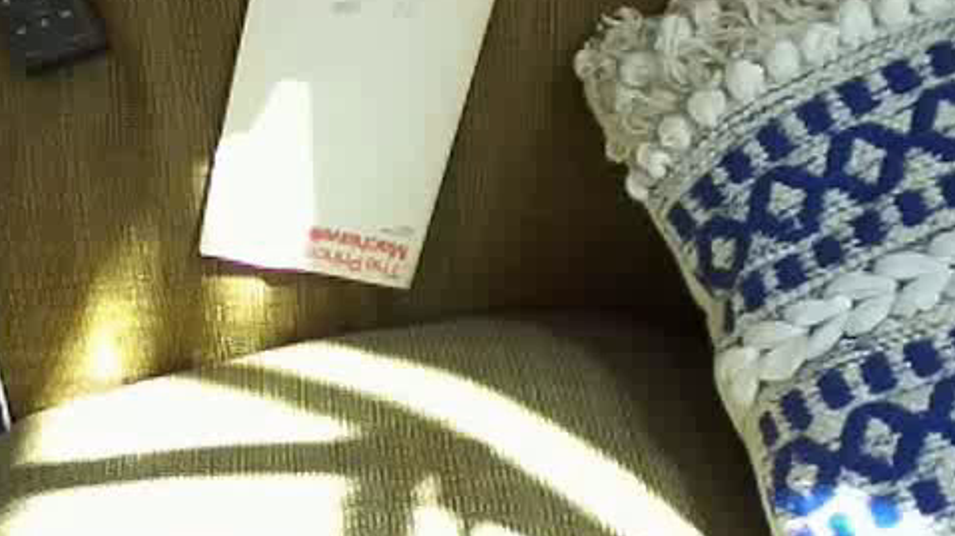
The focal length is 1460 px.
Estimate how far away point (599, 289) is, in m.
0.87
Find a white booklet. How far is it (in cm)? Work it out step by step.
Position in the image: (369, 2)
Endpoints: (231, 80), (452, 132)
Size in the image = √((452 - 231)² + (132 - 80)²) = 227 px
Physical size ≈ 12.3 cm
Depth = focal length × physical size / size in the image = 1460 × 12.3 / 227 = 79.1 cm
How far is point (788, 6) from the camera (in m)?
0.72
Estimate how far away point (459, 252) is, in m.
0.84
